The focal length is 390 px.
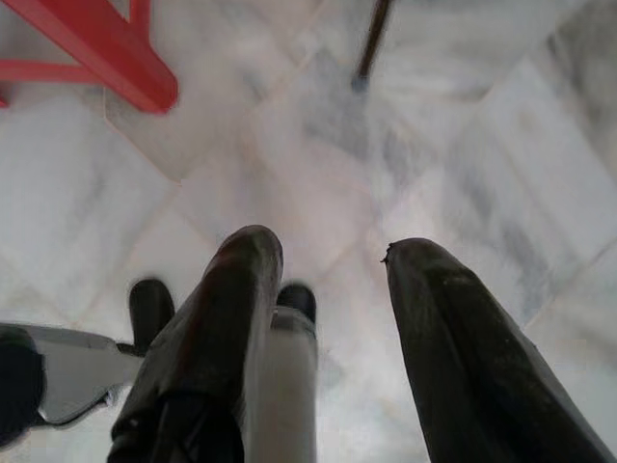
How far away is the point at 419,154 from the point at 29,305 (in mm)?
686

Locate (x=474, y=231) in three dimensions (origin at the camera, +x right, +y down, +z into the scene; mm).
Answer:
(277, 9, 621)

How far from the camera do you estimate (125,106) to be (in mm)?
626

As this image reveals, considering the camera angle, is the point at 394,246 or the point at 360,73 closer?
the point at 394,246

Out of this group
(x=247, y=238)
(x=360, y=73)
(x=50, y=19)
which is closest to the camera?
(x=247, y=238)

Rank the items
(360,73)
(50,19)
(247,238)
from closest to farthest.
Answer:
(247,238)
(50,19)
(360,73)

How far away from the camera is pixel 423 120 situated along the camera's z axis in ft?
2.055

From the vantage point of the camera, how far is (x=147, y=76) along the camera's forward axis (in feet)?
1.784

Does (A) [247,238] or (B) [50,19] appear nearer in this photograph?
(A) [247,238]

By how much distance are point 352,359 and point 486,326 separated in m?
0.594

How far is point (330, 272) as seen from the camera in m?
0.622

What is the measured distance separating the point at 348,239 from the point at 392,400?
0.270 m

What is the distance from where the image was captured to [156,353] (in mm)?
60

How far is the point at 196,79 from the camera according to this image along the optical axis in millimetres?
627

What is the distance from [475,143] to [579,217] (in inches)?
8.21

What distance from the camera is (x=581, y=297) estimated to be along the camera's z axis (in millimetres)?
615

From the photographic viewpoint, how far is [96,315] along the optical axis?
62.9 cm

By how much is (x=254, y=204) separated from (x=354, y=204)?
0.162 meters

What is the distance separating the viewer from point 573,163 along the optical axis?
2.040 feet

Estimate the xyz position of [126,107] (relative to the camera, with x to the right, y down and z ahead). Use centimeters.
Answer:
(-28.9, -19.4, 62.6)

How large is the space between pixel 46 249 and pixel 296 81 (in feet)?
1.617

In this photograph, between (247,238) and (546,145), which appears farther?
(546,145)

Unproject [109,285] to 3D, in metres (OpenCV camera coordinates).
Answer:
(-0.318, 0.096, 0.628)
